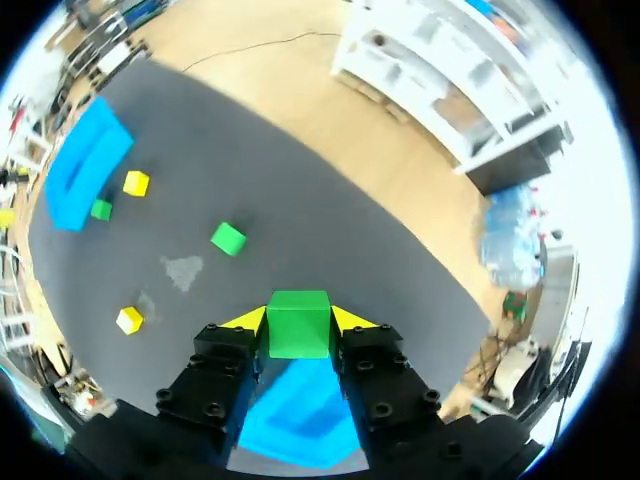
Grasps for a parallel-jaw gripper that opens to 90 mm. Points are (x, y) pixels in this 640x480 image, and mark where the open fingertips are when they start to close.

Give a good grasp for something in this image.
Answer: [[216, 228], [248, 251]]

